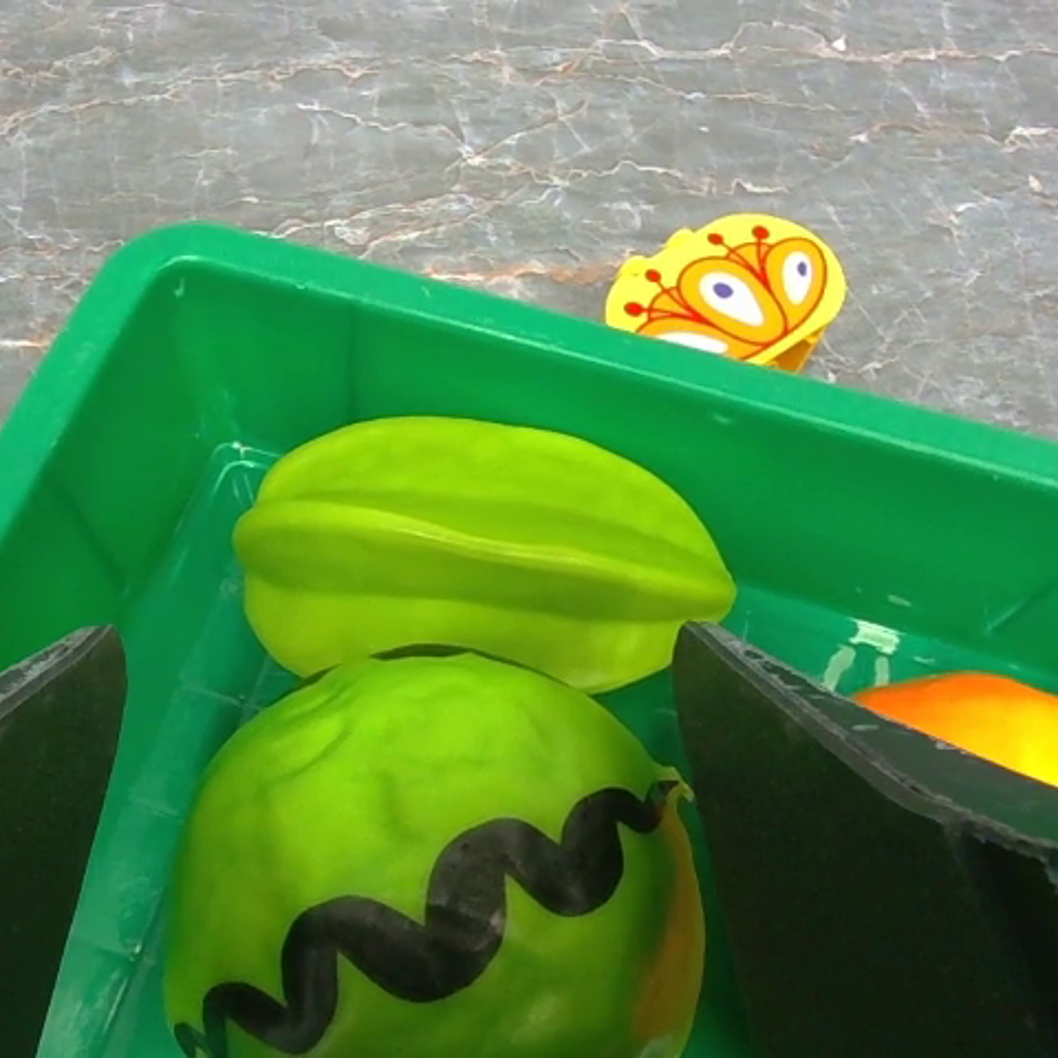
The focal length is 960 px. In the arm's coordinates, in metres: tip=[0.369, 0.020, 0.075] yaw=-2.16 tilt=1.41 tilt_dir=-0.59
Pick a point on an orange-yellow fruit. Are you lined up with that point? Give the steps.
Orange-yellow fruit: pixel (1017, 726)
Where the gripper would land if it went straight down: (399, 650)
Offset right in the image ≈ 0.097 m
Offset up in the image ≈ -0.012 m
Image right, in the arm's axes = (cos(yaw), sin(yaw)) = (cos(-2.16), sin(-2.16)) = (-0.556, -0.831)
Image up, in the arm's axes = (-sin(yaw), cos(yaw)) = (0.831, -0.556)
Move = offset right · image right + offset up · image up = 0.097 · (-0.556, -0.831) + (-0.012) · (0.831, -0.556) = (-0.064, -0.074) m
Target = tip + move = (0.369, 0.020) + (-0.064, -0.074) = (0.305, -0.054) m
Length of the move = √((-0.064)² + (-0.074)²) = 0.098 m
Lined up (within 0.02 m)? 0.098 ≥ 0.02, so no
